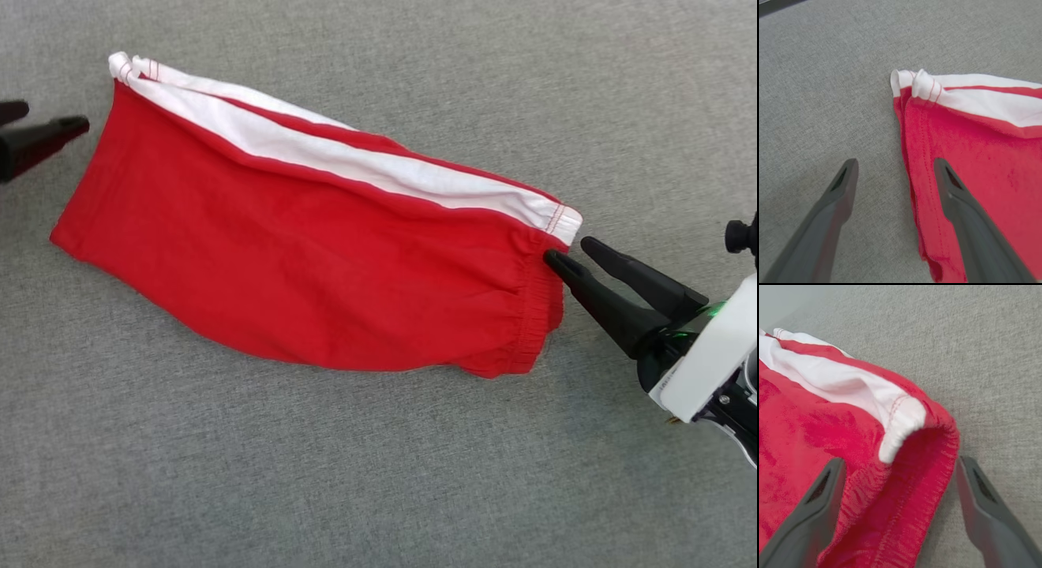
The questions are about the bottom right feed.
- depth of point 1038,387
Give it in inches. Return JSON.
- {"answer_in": 4.8}
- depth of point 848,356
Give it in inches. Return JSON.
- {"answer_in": 8.6}
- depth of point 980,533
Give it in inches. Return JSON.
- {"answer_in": 3.1}
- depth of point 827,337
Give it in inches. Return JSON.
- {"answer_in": 10.3}
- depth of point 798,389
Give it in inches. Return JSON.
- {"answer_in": 8.2}
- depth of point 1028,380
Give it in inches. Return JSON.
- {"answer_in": 5.0}
